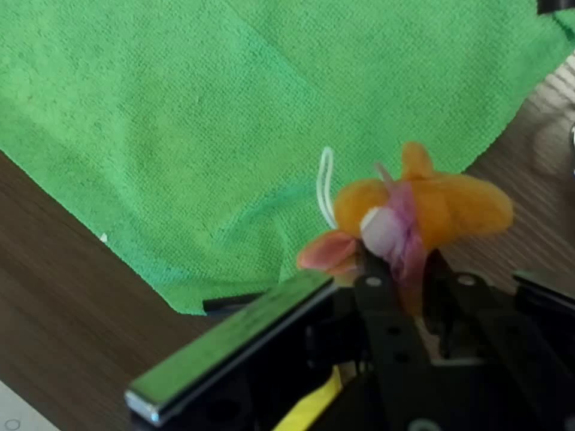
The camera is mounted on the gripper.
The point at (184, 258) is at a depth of 25.4 cm.
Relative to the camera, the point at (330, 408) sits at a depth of 8.4 cm.
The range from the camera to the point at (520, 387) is 7.5 cm.
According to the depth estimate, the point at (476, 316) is 9.9 cm from the camera.
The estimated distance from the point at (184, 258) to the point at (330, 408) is 18.3 cm.
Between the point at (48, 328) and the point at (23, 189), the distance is 9.0 cm.
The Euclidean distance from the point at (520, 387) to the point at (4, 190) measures 30.7 cm.
